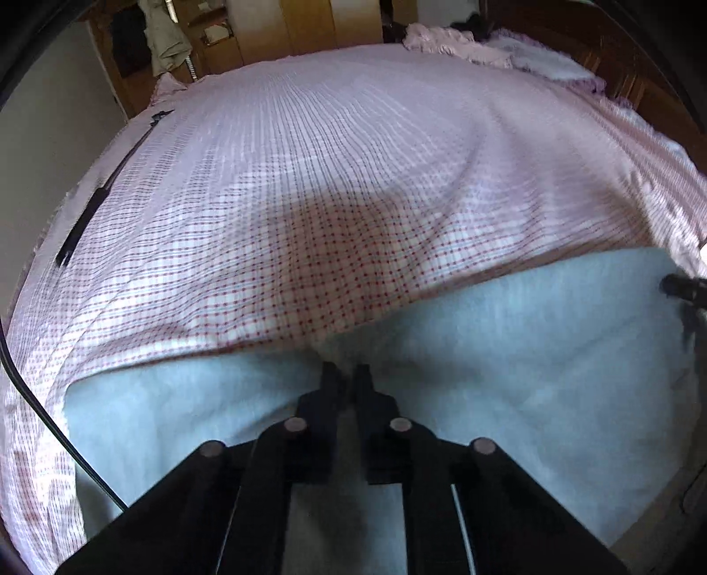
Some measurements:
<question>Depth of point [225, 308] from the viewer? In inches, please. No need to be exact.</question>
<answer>6 in</answer>
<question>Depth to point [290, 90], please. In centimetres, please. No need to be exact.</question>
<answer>39 cm</answer>
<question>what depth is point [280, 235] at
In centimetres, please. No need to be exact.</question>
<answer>17 cm</answer>
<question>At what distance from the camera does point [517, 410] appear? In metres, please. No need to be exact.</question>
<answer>0.10 m</answer>
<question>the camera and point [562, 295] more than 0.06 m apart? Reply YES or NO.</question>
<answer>YES</answer>
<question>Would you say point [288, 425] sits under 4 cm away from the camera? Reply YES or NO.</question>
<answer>NO</answer>
